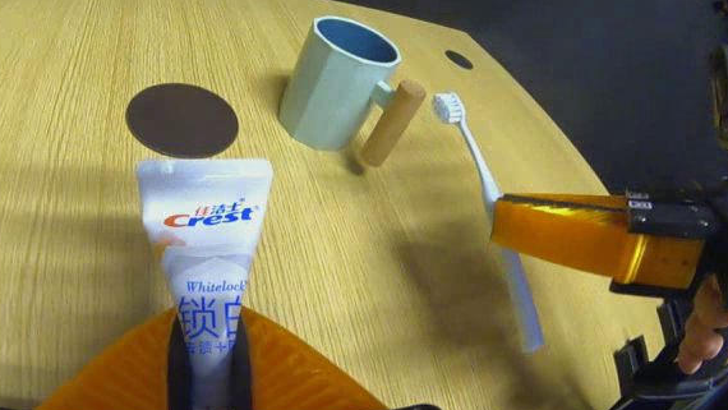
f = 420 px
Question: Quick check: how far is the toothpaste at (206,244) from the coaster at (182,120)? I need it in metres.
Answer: A straight line from the toothpaste at (206,244) to the coaster at (182,120) would be 0.218 m long.

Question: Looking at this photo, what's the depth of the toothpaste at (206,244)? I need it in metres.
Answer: The camera is separated from the toothpaste at (206,244) by 0.122 m.

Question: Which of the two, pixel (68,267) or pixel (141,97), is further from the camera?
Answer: Between pixel (68,267) and pixel (141,97), the greater distance from the camera belongs to pixel (141,97).

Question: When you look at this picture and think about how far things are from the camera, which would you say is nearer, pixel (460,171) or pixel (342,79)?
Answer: Of the two, pixel (460,171) and pixel (342,79), the one nearest the camera is pixel (342,79).

